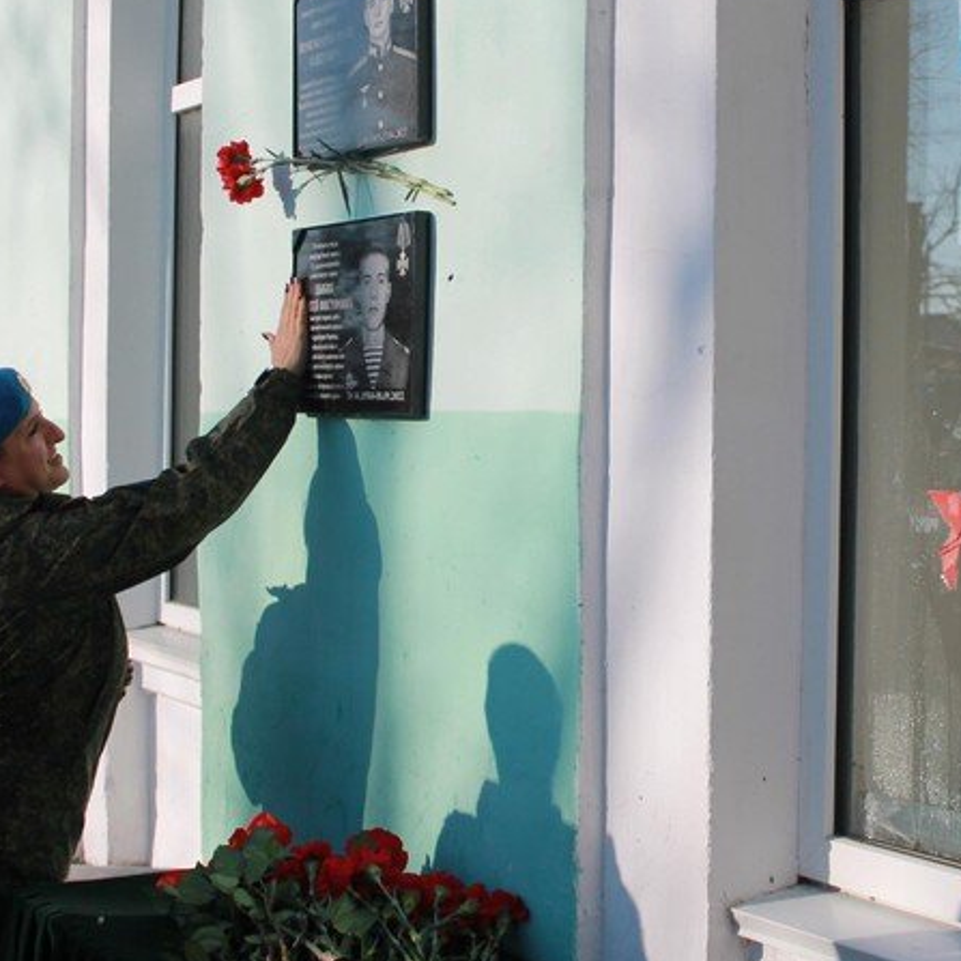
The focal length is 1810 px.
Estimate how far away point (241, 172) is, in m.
3.61
